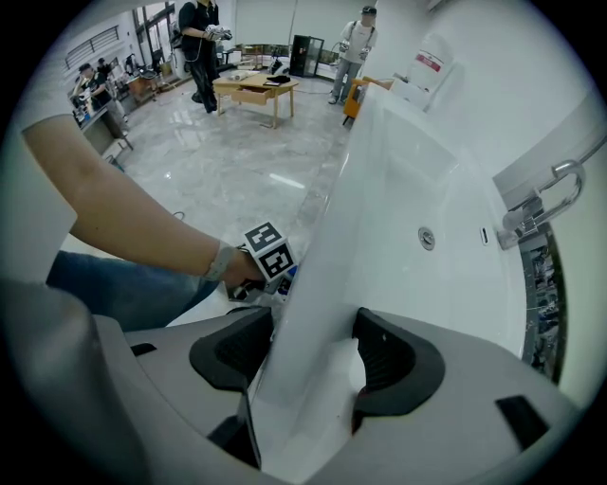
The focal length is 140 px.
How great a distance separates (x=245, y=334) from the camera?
0.06 metres

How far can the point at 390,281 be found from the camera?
252mm

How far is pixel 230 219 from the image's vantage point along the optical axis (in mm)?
899

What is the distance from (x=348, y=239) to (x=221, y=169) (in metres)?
1.34

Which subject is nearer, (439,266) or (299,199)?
(439,266)

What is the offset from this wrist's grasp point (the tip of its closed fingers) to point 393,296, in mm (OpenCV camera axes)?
(169, 54, 136)

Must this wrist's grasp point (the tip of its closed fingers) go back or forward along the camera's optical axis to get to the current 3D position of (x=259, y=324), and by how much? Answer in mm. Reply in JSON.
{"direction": "back", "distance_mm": 33}

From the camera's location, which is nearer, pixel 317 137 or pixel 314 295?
pixel 314 295

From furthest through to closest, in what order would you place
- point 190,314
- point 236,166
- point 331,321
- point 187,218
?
point 236,166 > point 187,218 > point 190,314 > point 331,321

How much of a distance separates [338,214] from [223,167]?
52.63 inches

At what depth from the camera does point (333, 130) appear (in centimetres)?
138.1

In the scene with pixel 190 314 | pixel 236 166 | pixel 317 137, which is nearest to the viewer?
pixel 190 314

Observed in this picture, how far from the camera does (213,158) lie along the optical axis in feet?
3.43

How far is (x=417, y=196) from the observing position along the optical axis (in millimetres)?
344

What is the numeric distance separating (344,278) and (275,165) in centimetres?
123.4

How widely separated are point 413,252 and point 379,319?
0.961 feet

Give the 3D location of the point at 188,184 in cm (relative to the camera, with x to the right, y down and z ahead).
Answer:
(-100.0, -47.7, 93.6)

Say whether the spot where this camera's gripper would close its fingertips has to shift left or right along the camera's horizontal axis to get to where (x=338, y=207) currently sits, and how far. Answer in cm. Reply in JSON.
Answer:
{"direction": "right", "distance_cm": 2.8}

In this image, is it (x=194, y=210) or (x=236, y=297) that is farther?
(x=194, y=210)

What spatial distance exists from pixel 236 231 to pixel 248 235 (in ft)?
2.42

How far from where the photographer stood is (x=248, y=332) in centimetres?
6.3

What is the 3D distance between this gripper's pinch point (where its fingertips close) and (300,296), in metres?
0.03

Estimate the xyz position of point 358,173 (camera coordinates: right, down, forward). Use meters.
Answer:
(0.043, -0.058, 0.112)

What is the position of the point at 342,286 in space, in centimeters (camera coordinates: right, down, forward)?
(2.2, 2.9, 9.0)

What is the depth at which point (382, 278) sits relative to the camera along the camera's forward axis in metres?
0.25

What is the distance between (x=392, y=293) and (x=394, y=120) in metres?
0.46

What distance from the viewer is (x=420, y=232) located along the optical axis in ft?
1.00
